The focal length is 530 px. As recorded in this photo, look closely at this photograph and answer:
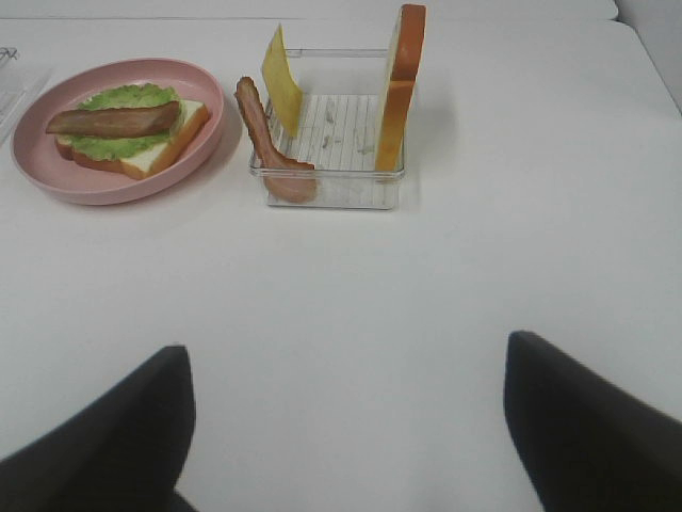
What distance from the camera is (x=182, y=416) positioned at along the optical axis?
11.1 centimetres

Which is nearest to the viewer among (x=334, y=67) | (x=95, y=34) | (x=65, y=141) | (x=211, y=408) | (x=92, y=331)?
(x=211, y=408)

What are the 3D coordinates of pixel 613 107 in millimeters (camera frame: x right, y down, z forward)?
(282, -133, 556)

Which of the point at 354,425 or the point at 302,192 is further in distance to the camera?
the point at 302,192

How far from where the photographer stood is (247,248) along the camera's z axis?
456 millimetres

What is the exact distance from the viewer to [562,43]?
2.085 feet

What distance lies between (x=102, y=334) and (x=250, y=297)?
11.3 cm

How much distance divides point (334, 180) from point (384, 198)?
1.88 inches

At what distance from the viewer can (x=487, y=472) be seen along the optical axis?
0.330 m

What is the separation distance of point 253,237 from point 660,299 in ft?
1.069

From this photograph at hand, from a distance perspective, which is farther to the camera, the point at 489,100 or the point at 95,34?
the point at 95,34

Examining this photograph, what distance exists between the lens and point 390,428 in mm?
351

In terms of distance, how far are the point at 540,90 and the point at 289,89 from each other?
0.271 m

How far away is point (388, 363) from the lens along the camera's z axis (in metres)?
0.380

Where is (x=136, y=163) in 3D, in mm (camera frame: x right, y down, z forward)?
(-187, -67, 492)

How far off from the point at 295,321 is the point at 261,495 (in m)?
0.122

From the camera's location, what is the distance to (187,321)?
0.411 meters

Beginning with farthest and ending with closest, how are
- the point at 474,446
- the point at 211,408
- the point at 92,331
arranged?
the point at 92,331 → the point at 211,408 → the point at 474,446

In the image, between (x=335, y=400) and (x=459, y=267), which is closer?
(x=335, y=400)

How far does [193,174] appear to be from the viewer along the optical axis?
1.700 ft

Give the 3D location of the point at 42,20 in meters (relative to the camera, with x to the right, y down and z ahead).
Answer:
(-0.402, -0.290, 0.724)

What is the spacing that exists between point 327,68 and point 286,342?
0.315 metres

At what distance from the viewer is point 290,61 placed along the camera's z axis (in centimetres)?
57.0
